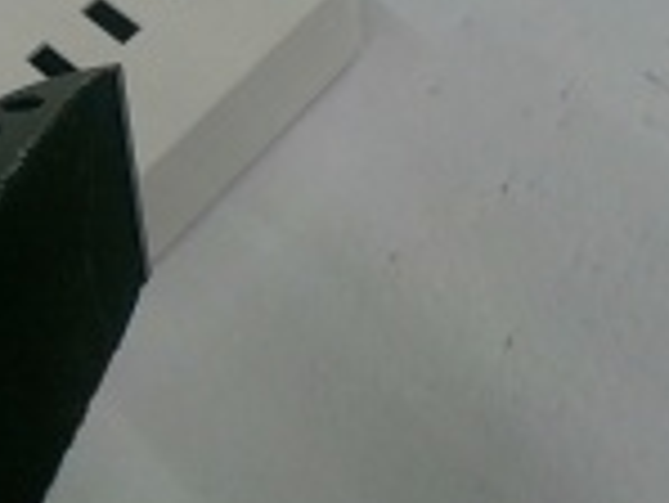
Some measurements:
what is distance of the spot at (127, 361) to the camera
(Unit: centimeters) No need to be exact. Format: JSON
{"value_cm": 20}
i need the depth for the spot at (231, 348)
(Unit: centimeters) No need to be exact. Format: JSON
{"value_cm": 20}
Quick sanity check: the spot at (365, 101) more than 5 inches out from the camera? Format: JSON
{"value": true}
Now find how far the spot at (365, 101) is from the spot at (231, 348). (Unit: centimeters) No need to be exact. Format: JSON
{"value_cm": 6}
